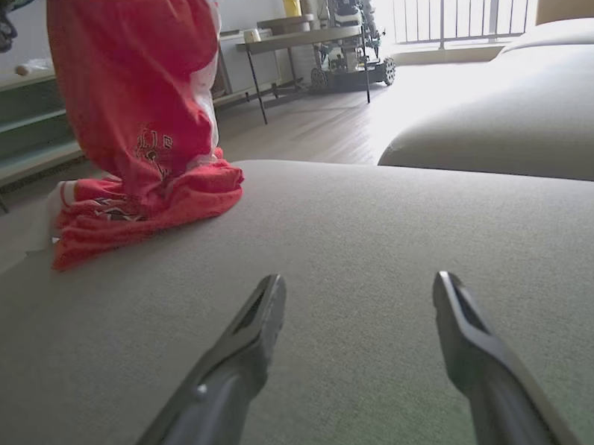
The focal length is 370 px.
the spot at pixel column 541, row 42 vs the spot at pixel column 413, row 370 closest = spot at pixel column 413, row 370
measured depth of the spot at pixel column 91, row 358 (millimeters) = 266
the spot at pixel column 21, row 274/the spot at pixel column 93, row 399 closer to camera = spot at pixel column 93, row 399
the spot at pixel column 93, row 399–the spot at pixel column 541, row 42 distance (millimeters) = 1693
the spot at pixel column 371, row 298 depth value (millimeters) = 237
